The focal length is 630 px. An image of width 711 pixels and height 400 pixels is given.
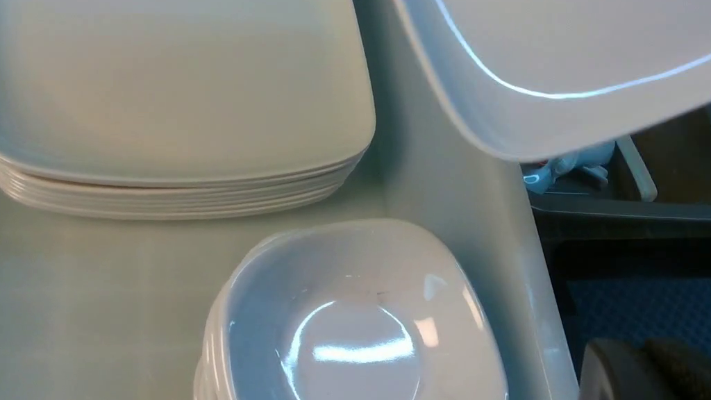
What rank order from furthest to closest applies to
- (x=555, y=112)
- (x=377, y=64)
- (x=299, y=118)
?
(x=377, y=64), (x=299, y=118), (x=555, y=112)

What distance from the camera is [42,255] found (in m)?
0.410

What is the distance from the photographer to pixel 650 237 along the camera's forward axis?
557 millimetres

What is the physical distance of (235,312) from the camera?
0.903ft

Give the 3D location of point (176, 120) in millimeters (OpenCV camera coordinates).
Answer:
(-108, -48, 389)

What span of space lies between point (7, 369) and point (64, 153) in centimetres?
13.2

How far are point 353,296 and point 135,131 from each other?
16.8 cm

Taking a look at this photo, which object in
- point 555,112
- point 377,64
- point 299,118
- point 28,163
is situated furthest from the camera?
point 377,64

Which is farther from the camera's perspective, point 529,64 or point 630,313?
point 630,313

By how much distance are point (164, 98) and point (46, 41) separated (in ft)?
0.243

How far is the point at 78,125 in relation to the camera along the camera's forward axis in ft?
1.214

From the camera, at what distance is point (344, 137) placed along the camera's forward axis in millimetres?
406

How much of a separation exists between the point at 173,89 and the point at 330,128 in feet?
0.324

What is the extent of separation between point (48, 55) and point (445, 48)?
0.259m

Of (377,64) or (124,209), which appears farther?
(377,64)

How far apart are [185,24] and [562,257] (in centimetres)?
34.1

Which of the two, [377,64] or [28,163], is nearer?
[28,163]

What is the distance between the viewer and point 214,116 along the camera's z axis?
1.300 ft

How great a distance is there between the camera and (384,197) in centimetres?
48.9

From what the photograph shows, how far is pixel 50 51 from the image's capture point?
387 millimetres

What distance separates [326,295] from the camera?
0.308 m

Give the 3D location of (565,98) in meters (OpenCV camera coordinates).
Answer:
(0.074, -0.036, 0.221)

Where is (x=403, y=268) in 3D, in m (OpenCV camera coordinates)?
(0.024, 0.034, 0.311)
